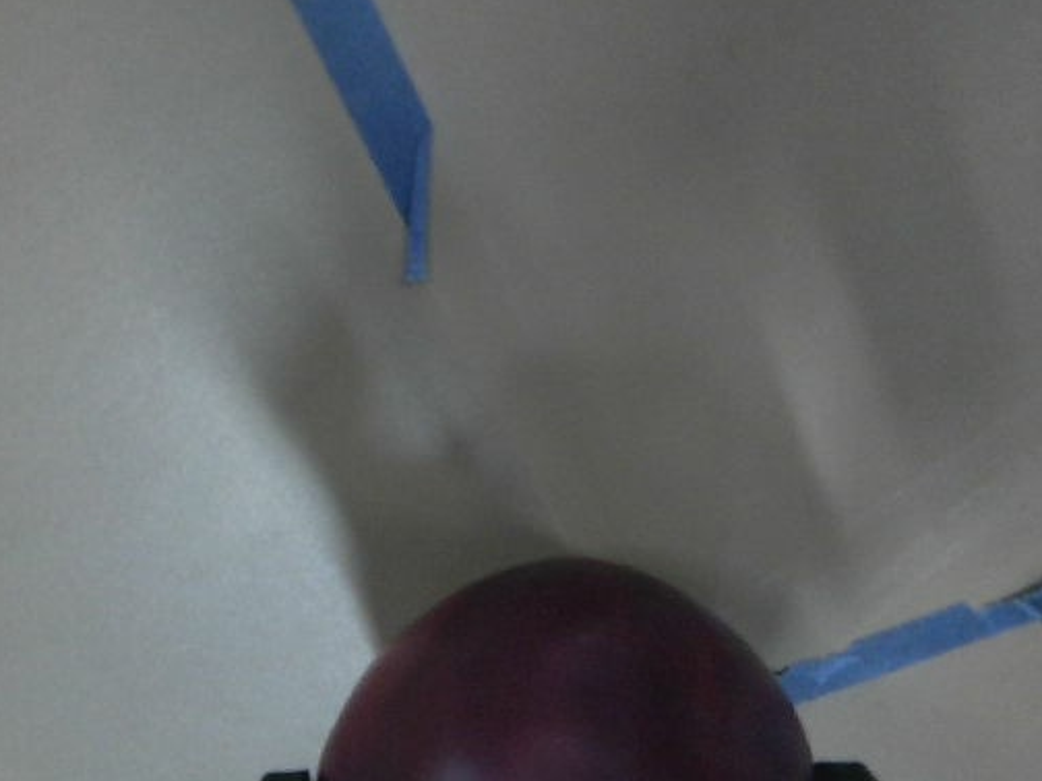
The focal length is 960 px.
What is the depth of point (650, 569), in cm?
16.6
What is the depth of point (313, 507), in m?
0.162
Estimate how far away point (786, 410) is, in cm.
15.3
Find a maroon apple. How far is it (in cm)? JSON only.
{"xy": [569, 765], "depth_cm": 12.7}
